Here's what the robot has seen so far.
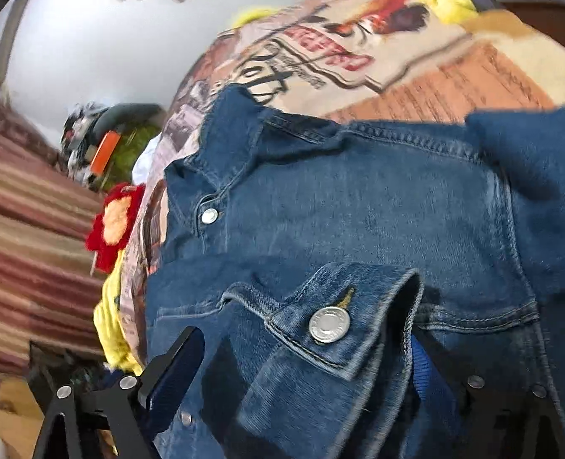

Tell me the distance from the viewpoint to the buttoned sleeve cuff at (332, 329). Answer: Approximately 93 millimeters.
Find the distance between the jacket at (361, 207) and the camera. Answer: Approximately 164 millimeters.
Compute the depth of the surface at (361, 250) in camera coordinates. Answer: Approximately 149 millimeters.
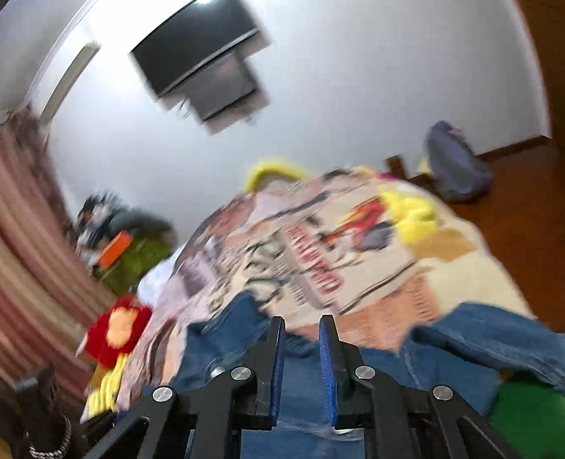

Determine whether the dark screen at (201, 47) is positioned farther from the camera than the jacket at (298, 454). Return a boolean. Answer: True
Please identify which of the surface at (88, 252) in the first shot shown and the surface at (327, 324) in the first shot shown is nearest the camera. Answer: The surface at (327, 324) in the first shot shown.
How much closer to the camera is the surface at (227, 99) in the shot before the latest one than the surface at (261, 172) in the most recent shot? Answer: 1355 millimeters.
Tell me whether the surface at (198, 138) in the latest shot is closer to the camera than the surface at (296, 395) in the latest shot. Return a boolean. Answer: False
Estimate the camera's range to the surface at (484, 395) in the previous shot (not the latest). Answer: Approximately 47 millimeters.
